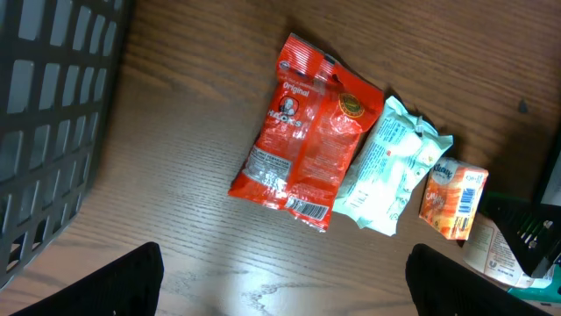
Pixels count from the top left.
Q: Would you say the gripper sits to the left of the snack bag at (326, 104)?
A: Yes.
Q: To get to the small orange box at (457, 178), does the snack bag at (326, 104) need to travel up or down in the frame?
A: Down.
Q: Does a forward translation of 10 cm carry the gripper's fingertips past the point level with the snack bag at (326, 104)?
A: No.
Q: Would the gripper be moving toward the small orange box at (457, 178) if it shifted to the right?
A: Yes.
